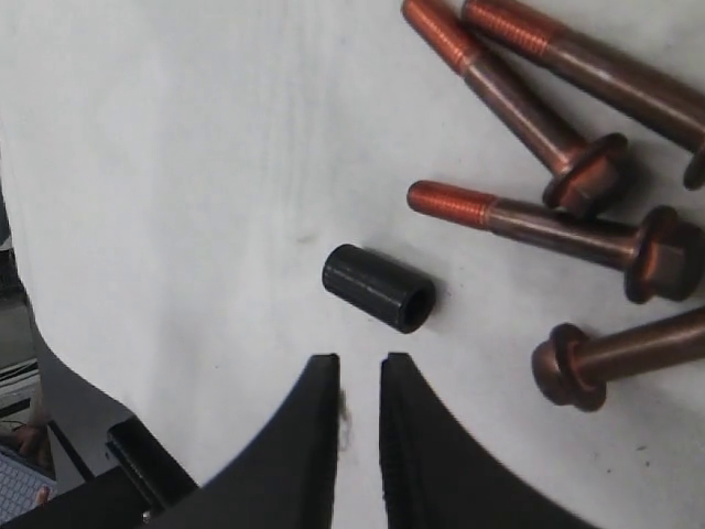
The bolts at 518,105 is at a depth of 12.3 centimeters.
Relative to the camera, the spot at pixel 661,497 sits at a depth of 12.9 centimeters.
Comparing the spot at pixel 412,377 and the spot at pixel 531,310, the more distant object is the spot at pixel 531,310.
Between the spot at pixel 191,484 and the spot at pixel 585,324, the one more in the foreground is the spot at pixel 585,324.
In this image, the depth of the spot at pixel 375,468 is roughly 20.0 centimeters.
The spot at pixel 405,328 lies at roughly 16.0 centimeters from the camera.
